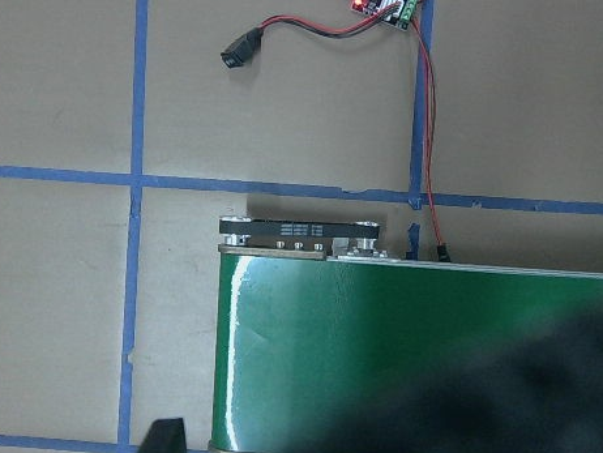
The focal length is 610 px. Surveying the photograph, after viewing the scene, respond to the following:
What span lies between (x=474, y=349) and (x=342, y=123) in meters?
0.211

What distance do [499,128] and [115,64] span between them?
0.330m

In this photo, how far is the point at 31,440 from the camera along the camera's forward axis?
0.546m

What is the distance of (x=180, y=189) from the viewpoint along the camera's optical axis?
522 mm

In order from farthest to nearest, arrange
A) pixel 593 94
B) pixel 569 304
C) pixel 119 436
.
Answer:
pixel 119 436
pixel 593 94
pixel 569 304

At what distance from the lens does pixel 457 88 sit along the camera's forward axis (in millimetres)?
503

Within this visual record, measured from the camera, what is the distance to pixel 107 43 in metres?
0.515

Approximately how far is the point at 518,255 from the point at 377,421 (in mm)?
350

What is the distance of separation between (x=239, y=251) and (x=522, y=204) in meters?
0.243

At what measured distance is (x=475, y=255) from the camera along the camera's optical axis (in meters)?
0.513

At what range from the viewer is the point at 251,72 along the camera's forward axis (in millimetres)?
511

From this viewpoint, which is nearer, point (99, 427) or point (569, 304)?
point (569, 304)

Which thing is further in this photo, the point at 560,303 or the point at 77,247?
the point at 77,247

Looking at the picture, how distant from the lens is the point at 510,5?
496 millimetres

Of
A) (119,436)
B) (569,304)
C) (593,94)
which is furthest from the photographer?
(119,436)

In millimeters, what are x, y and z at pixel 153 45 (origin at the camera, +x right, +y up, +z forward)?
(-125, 154, 513)

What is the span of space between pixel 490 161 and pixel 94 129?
1.108ft

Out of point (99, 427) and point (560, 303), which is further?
point (99, 427)

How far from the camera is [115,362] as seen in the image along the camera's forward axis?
21.12 inches

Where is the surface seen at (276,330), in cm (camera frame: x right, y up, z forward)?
(-1.9, -7.7, 45.1)

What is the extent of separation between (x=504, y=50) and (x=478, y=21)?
32 mm

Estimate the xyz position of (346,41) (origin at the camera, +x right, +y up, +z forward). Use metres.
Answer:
(0.038, 0.156, 0.504)

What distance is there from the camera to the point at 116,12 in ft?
1.681
